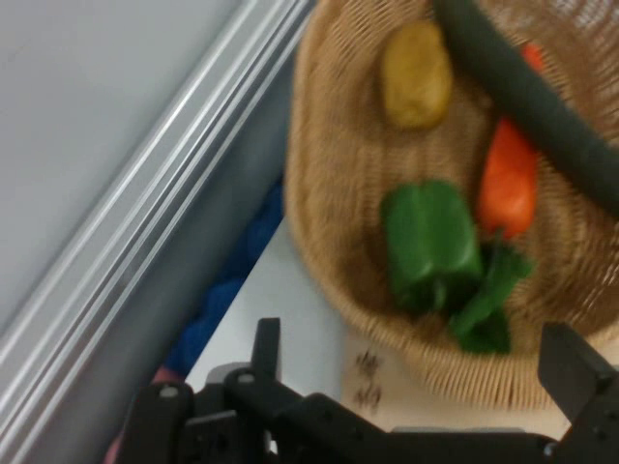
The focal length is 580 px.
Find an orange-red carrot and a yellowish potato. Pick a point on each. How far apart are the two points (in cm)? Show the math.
Orange-red carrot: pixel (508, 188), depth ≈ 42.6 cm
Yellowish potato: pixel (416, 72), depth ≈ 45.6 cm
Offset in the image plane ≈ 11.1 cm
Depth offset = 45.6 − 42.6 = 3.0 cm
Total distance = √(offset in the image plane² + depth offset²) = √(11.1² + 3.0²) = 11.5 cm
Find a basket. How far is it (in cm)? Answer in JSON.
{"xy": [319, 193], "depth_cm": 46.2}
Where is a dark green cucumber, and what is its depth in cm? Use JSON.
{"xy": [532, 92], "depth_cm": 43.6}
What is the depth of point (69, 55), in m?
0.441
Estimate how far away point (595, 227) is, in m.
0.432
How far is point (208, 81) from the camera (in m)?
0.609
